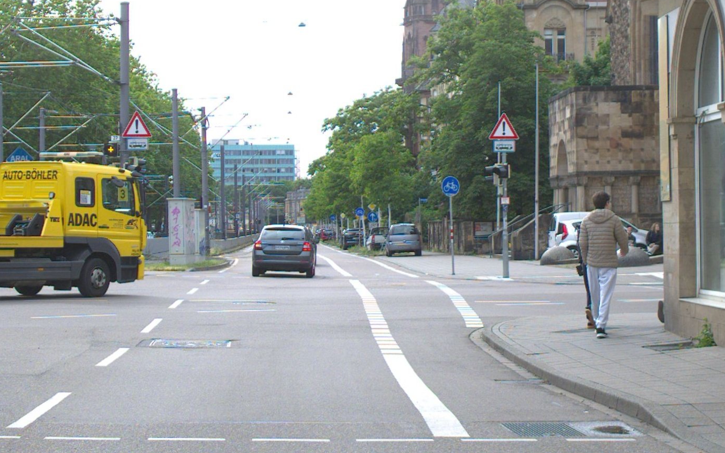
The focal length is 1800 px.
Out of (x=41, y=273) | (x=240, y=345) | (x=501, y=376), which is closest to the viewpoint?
(x=501, y=376)

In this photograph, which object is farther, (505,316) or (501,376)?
(505,316)

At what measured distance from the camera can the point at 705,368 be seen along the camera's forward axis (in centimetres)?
1726

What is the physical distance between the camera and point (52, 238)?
3353 centimetres

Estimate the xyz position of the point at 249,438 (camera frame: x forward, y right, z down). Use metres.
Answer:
(12.35, -0.77, 1.45)

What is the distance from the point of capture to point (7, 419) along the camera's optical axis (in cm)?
1345

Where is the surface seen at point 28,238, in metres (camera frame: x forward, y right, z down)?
(33.11, -6.19, 0.22)

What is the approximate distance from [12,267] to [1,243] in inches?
23.2

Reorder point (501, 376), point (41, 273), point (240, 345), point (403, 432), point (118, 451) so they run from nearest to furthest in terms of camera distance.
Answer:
point (118, 451)
point (403, 432)
point (501, 376)
point (240, 345)
point (41, 273)

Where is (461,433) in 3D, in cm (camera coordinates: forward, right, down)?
(1288, 71, 147)

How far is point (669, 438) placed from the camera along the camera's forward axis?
1267cm

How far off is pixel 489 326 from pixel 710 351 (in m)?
7.26

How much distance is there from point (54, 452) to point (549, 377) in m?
8.36

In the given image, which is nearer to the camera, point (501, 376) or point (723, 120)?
point (501, 376)

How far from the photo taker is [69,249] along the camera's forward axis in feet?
114

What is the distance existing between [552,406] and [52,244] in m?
19.8

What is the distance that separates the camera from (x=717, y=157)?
21105mm

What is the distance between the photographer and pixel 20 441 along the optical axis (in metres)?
11.9

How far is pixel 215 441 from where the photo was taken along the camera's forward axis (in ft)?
40.0

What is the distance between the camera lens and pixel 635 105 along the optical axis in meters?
72.4

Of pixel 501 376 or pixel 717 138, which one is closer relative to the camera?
pixel 501 376

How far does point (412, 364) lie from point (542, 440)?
25.2 ft

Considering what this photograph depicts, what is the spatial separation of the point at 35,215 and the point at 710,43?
17.0m
